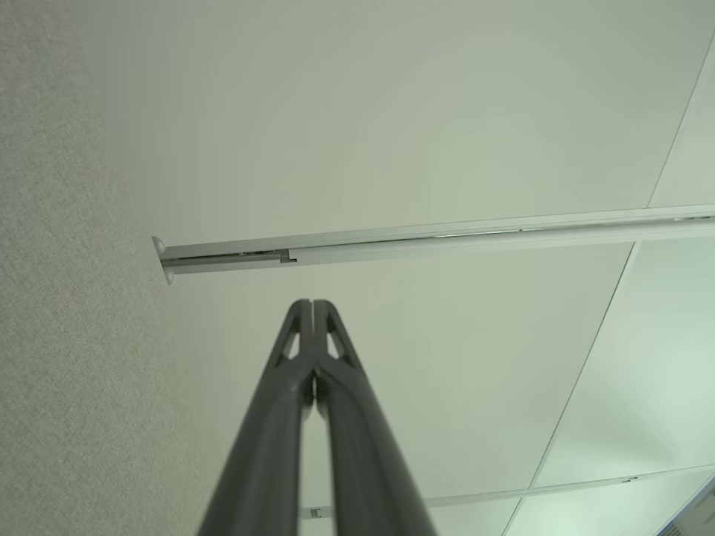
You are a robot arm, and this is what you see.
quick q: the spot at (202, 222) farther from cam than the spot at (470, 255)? Nope
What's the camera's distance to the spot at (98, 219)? 26.3 cm
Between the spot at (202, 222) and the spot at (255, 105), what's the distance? 24.4 cm
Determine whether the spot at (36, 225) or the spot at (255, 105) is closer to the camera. The spot at (36, 225)
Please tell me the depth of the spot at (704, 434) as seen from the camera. 131.6 cm
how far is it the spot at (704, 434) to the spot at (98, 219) 188.9 cm
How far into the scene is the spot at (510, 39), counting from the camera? 63.7 cm
